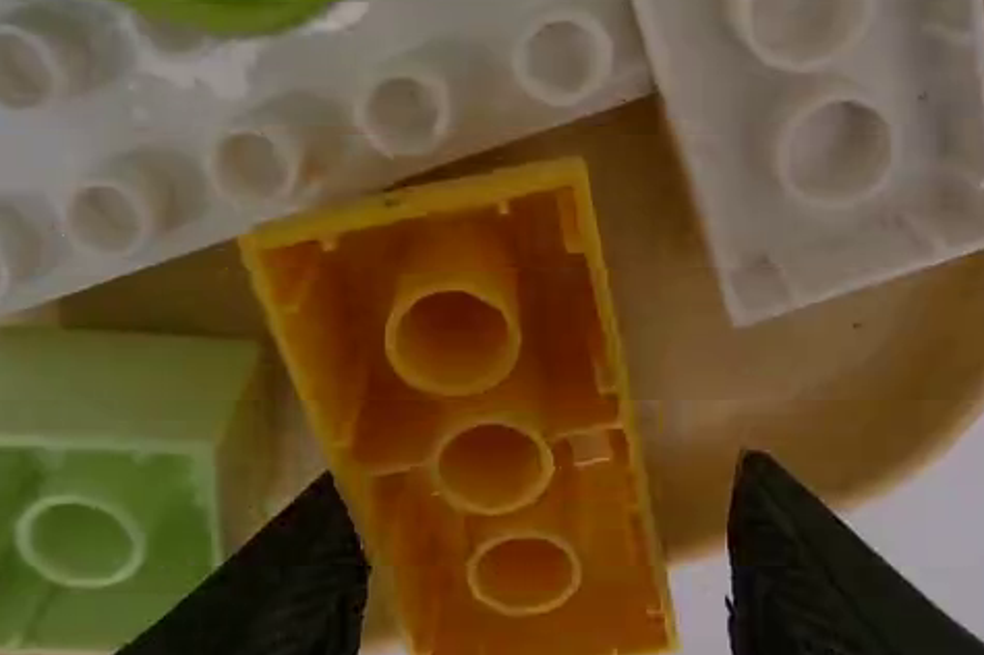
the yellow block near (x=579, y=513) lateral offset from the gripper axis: Right by 0.004 m.
